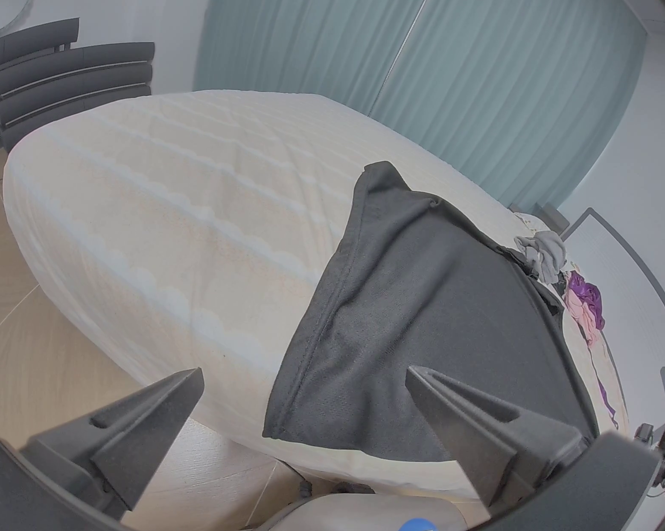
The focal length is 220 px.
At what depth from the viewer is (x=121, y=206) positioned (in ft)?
0.438

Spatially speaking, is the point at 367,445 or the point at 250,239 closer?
the point at 367,445

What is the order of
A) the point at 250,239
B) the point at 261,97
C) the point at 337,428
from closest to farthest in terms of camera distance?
the point at 337,428 < the point at 250,239 < the point at 261,97

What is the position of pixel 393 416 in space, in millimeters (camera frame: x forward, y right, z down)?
(128, 43, 99)

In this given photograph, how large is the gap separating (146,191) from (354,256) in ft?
0.652

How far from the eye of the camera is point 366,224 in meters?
0.244

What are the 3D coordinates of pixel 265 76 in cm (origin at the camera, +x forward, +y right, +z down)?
(134.8, -48.4, -149.6)

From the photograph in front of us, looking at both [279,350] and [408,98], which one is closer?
[279,350]

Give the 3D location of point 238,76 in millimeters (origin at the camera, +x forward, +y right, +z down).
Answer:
(1369, -727, -1581)

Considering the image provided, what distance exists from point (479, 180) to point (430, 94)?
0.712 meters

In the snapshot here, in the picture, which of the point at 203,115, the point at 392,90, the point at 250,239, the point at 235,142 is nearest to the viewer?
the point at 250,239

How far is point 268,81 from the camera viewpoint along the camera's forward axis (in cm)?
137.5

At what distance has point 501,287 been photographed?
12.78 inches

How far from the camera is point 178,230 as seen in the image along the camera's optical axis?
14.6 centimetres

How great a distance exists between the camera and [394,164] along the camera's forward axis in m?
0.522

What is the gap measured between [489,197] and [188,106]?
1467 mm

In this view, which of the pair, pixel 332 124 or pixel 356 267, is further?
pixel 332 124

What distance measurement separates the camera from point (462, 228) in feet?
1.346

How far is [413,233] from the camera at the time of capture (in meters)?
0.289

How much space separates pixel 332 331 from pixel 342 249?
0.077m

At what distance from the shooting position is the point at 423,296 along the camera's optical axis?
8.11 inches

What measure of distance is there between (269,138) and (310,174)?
11.5 centimetres

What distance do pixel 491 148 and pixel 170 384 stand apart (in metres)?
1.944
